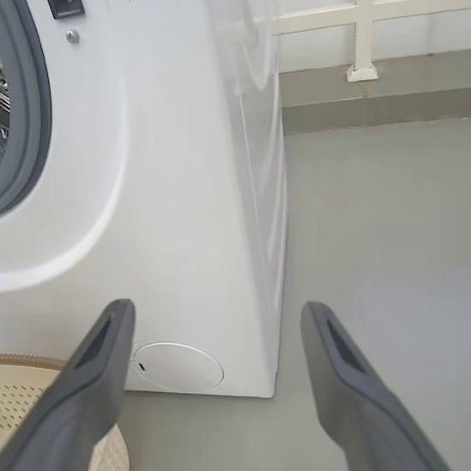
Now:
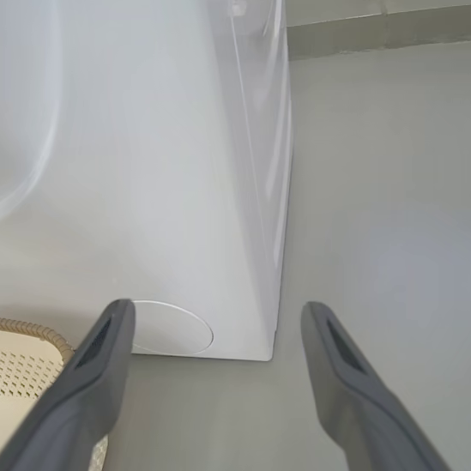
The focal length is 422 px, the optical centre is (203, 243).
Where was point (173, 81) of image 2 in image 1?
[204, 175]
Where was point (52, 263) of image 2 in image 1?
[92, 309]
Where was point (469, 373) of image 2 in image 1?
[445, 408]
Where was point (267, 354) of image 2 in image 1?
[270, 391]
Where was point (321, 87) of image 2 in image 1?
[313, 159]
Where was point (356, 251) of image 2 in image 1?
[346, 303]
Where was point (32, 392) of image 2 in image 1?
hidden
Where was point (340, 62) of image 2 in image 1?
[329, 136]
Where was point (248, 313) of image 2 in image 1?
[254, 353]
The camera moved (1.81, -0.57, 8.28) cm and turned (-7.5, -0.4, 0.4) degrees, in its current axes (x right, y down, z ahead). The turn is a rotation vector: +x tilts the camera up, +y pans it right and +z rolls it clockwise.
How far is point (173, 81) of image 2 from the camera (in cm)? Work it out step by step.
Match in image 1: (204, 175)
Lens distortion: small
Without the rotation = (204, 175) rotated by (7.5, 0.4, -0.4) degrees = (206, 117)
Parallax in y = 117 - 81 = 36 px
Pixels from centre = 117 - 243 = -126 px
Depth = (focal length * move down - pixels from centre * move ahead) / parallax = (422 * (-0.57) - (-126) * 8.28) / 36 = (-240.54 - (-1043.28)) / 36 = 802.74 / 36 = 22.3 cm
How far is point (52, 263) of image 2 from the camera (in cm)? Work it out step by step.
Match in image 1: (92, 309)
Lens distortion: small
Without the rotation = (92, 309) rotated by (7.5, 0.4, -0.4) degrees = (97, 254)
Parallax in x = 97 - 52 = 45 px
Pixels from centre = 97 - 203 = -106 px
Depth = (focal length * move right - pixels from centre * move ahead) / parallax = (422 * 1.81 - (-106) * 8.28) / 45 = (763.82 - (-877.68)) / 45 = 1641.5 / 45 = 36.5 cm
